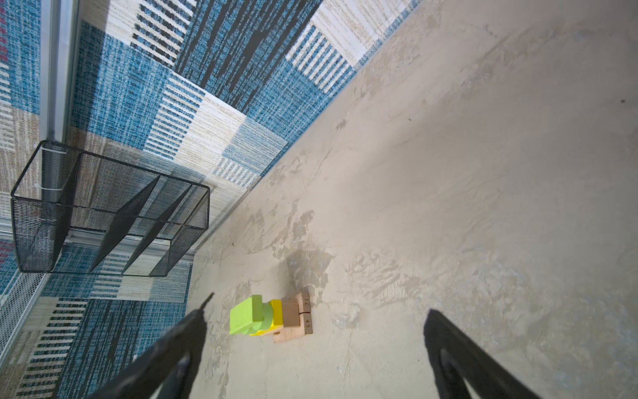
Q: The point at (448, 100) and the point at (196, 343): which is further from the camera?
A: The point at (448, 100).
Q: Work out how far the point at (393, 368) is from the camera's viewpoint. No need to be exact. Don't use digits.
A: Nine inches.
Q: Taking depth into account, what's the distance between the point at (196, 343) and the point at (544, 280)? No need to be exact. Don't use digits.
A: Nine inches.
Q: depth of the point at (422, 233)
No need to be exact. Don't use digits.
A: Nine inches.
Q: Give the 3D distance separating the point at (393, 368) and the point at (448, 100). No need to be exact. Don't use digits.
A: Eleven inches.
Q: Taking depth into account, what's the distance between the point at (253, 369) and the point at (422, 233)? No need to be exact. Don't use digits.
A: Fourteen inches.
Q: I'd like the distance from the camera to the point at (253, 369). No need to be exact. Don't use digits.
A: Fifteen inches.
